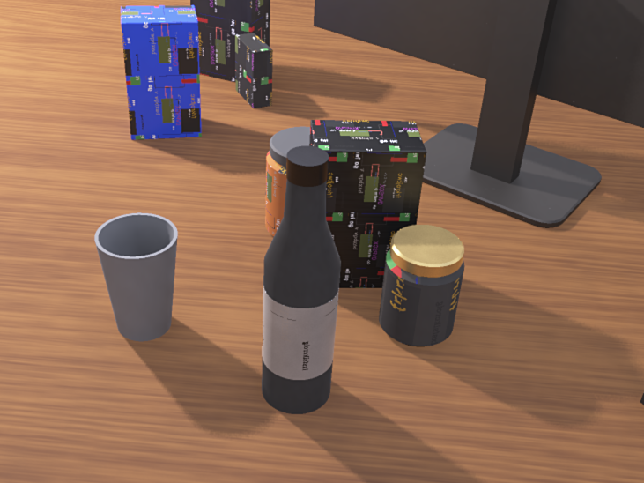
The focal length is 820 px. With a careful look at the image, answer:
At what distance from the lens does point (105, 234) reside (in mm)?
731

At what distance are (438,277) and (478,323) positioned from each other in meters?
0.107

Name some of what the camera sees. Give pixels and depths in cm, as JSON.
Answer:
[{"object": "monitor", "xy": [520, 60], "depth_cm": 93.3}, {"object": "bottle", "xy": [300, 292], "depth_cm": 61.8}, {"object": "box", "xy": [254, 70], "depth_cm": 113.8}]

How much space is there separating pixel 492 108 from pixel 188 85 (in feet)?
1.252

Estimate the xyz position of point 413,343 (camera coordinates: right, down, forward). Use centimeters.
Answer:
(8.5, 9.4, 76.2)

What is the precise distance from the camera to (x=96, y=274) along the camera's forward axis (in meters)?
0.835

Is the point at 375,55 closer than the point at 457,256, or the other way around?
the point at 457,256

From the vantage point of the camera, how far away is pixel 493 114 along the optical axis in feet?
3.227

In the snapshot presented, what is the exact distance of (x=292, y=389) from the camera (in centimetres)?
67.6

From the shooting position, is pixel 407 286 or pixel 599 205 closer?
pixel 407 286

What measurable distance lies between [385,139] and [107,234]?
269 mm

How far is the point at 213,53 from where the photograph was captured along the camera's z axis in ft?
4.037

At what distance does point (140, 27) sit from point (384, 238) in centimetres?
42.3

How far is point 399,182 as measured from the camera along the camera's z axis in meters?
0.771

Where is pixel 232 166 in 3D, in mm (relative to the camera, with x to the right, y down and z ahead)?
(-113, -95, 1033)

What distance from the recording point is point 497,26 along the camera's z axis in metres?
0.932

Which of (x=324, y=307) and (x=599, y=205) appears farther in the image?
(x=599, y=205)

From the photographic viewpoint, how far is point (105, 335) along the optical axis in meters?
0.761
